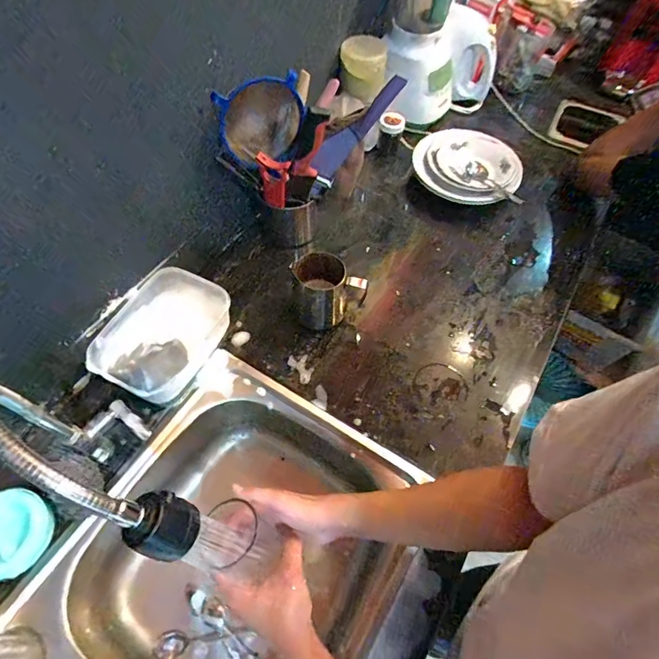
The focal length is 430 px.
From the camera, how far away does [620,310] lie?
1.432 m

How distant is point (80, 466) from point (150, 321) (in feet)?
0.738

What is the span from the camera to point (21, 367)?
597 millimetres

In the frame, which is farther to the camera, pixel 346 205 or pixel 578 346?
pixel 578 346

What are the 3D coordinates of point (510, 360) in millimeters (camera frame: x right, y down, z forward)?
(302, 53, 715)

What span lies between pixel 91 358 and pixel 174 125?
359 mm

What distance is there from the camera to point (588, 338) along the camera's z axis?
4.281ft

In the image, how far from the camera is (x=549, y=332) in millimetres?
734

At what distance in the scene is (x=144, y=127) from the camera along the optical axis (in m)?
0.627

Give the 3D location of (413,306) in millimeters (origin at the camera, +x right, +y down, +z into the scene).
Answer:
(150, -40, 761)

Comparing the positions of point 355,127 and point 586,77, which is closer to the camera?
point 355,127

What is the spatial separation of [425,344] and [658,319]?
1.121 m

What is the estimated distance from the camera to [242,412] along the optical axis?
0.722m

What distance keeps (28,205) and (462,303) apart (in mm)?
687

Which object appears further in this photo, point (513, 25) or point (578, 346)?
point (578, 346)

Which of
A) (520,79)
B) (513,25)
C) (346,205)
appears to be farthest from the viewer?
(520,79)

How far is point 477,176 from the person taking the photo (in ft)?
2.910

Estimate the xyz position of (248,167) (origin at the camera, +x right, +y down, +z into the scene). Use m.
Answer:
(-0.133, -0.265, 0.701)

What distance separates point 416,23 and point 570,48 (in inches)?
24.44

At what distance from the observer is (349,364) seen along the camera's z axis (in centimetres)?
70.1

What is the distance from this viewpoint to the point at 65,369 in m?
0.627

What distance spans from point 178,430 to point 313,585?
309 mm

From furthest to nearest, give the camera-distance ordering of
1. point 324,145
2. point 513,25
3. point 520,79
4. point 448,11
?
point 520,79
point 513,25
point 448,11
point 324,145
